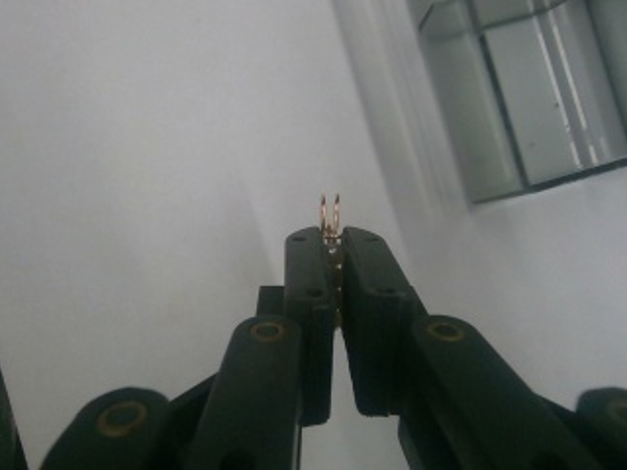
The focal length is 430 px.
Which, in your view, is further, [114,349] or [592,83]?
[592,83]

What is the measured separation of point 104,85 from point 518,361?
17.5 centimetres

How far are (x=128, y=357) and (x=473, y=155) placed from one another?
0.140 m

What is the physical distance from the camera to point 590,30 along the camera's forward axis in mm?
162

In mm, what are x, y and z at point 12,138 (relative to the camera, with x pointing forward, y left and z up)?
(140, 104, 34)

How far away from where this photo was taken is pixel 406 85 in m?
0.155

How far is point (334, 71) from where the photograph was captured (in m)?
0.152

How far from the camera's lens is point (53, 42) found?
0.143m

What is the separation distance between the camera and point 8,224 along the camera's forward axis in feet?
0.455

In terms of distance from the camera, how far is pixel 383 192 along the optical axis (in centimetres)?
15.2

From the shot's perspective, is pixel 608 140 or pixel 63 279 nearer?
pixel 63 279

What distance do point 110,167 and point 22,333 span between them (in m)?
0.064

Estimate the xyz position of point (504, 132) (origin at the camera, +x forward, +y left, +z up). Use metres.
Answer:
(0.157, -0.068, 0.037)

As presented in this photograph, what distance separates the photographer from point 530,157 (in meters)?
0.157

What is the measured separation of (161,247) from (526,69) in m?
0.145

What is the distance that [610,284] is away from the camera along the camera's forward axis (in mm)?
160
